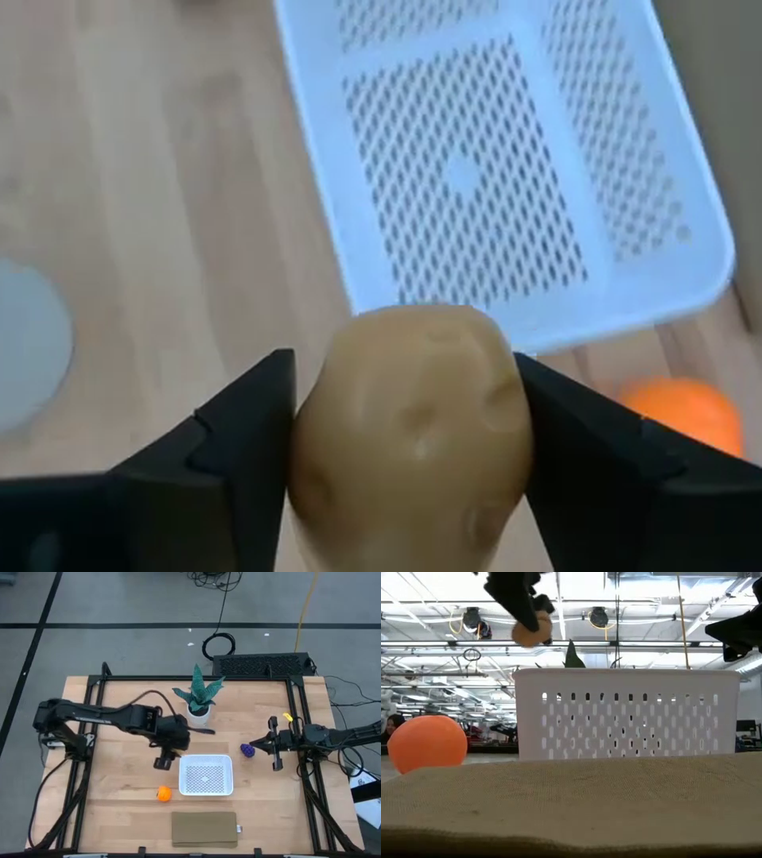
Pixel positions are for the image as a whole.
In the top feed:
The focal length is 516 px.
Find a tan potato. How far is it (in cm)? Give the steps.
Location: (410, 417)
Edges: (292, 438), (532, 438)
Size in the image = 532 - 292 = 240 px
Actual size ≈ 4.1 cm
Depth = focal length * actual size / size in the image = 516 * 4.1 / 240 = 8.8 cm
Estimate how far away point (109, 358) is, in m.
0.284
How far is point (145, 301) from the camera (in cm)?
28.7
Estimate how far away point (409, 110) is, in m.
0.290
